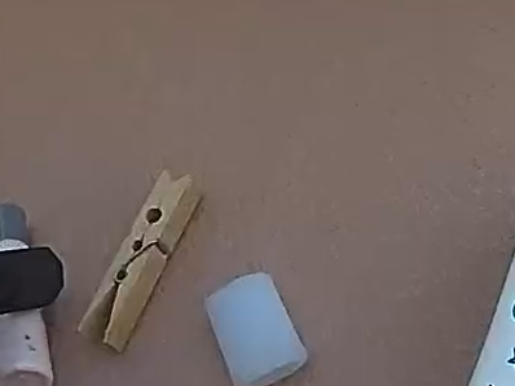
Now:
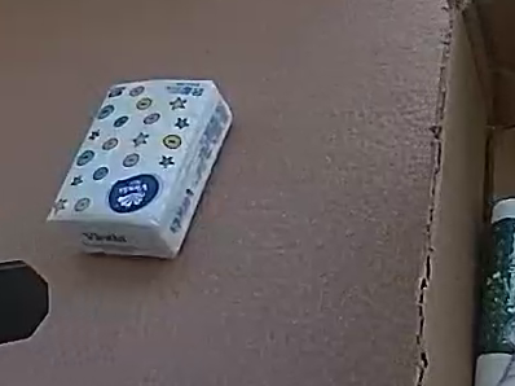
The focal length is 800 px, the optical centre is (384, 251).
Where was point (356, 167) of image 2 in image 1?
out of view
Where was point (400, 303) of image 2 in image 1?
out of view
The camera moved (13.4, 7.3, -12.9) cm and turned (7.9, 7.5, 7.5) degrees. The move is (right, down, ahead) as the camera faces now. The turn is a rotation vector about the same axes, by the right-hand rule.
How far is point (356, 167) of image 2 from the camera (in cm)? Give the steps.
Match in image 1: out of view, so can't triangulate
Depth by eye ≈ 30.9 cm
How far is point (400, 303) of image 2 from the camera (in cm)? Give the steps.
Match in image 1: out of view, so can't triangulate
Depth by eye ≈ 27.1 cm
